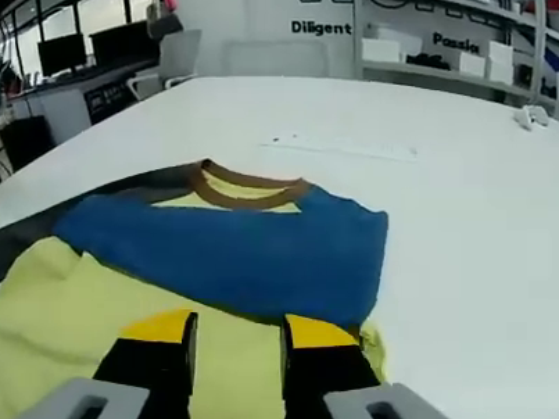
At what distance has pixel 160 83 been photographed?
204.8cm

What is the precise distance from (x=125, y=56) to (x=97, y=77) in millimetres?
1246

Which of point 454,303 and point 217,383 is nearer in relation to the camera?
point 217,383

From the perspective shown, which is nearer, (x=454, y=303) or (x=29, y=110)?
(x=454, y=303)

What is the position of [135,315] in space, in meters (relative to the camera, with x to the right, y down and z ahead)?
(-0.107, 0.085, 0.195)

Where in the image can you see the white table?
(494, 236)

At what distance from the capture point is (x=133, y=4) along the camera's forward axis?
2.63 m

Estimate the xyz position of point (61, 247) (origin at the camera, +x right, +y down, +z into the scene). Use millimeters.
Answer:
(-209, 43, 227)

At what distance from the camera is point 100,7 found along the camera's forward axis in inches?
104.53

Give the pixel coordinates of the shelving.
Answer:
(463, 3)

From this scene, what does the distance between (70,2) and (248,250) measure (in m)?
4.76

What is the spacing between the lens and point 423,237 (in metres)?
0.27

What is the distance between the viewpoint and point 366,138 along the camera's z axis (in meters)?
0.48

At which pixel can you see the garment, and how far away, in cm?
[228, 253], 25.3 cm

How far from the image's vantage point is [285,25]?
223.2 centimetres

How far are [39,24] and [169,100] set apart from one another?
15.700 ft

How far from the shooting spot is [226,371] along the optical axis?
16.8 cm

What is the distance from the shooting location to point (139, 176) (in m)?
0.35

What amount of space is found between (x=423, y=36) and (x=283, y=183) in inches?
101.10

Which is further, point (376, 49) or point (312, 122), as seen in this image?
point (376, 49)
